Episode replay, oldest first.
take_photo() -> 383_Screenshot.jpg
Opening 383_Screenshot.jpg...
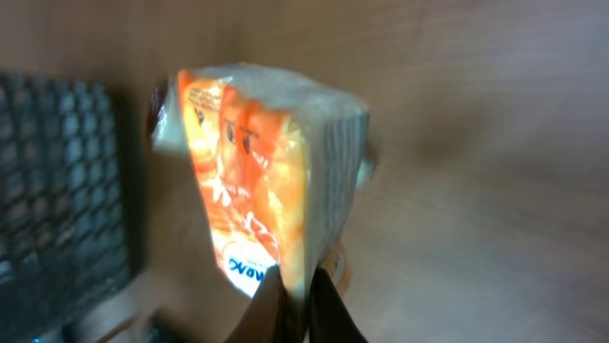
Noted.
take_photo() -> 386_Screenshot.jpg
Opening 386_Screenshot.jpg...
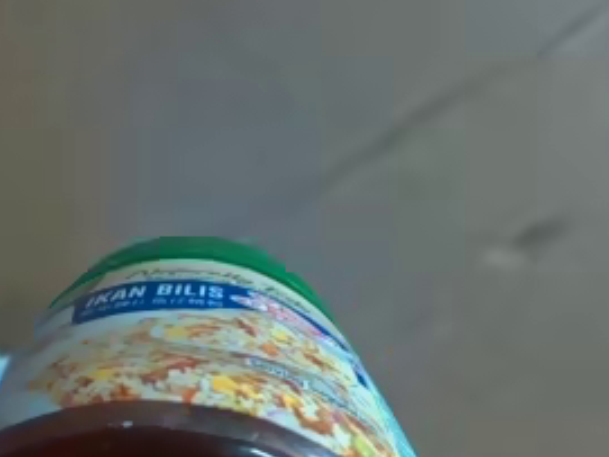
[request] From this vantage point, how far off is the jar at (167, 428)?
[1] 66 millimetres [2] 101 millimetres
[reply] 1
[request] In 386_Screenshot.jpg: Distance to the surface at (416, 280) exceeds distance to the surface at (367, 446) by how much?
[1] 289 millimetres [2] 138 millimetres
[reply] 2
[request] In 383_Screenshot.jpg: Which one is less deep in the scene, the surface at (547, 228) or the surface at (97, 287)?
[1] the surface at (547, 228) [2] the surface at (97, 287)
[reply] 1
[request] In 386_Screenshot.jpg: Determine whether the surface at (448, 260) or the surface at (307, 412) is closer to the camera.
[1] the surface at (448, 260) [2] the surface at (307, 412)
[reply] 2
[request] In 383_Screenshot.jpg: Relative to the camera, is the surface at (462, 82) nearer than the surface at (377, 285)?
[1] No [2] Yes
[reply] 2
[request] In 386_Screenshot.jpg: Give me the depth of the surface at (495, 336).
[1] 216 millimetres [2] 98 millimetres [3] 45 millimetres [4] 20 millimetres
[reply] 1
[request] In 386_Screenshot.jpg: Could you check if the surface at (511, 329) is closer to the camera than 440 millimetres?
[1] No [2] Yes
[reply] 2
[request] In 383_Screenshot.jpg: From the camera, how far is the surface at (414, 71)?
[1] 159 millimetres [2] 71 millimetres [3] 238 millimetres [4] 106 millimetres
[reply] 3
